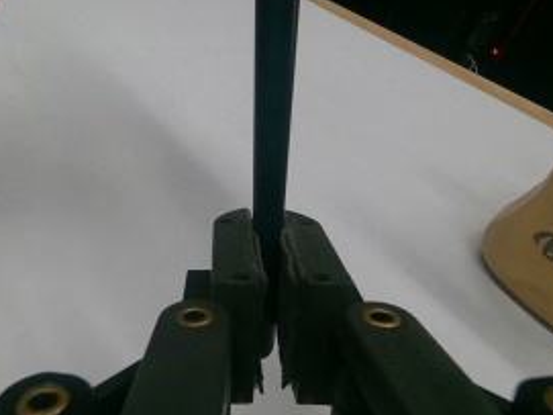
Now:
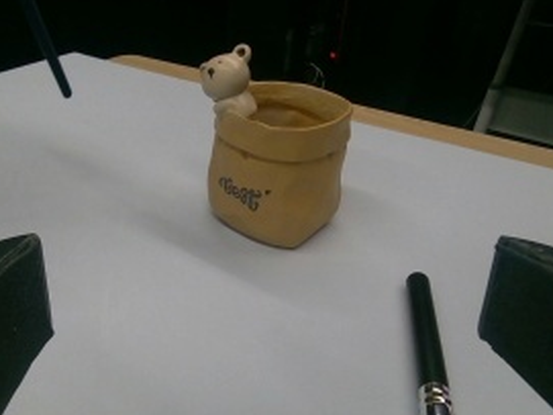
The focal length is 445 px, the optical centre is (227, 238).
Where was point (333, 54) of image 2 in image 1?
[496, 50]
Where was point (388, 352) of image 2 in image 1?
out of view
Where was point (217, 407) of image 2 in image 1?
out of view
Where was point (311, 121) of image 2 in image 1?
out of view
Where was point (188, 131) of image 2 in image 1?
[417, 122]
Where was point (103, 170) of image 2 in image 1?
[319, 147]
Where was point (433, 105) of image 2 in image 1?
out of view
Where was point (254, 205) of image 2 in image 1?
out of view
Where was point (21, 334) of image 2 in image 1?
on the gripper
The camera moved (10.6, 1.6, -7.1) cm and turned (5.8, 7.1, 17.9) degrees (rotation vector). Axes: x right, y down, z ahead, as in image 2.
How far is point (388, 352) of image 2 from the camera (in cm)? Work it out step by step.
In image 1: out of view, so can't triangulate
Depth ≈ 20.5 cm
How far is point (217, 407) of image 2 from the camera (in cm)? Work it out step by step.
In image 1: out of view, so can't triangulate
Depth ≈ 18.4 cm
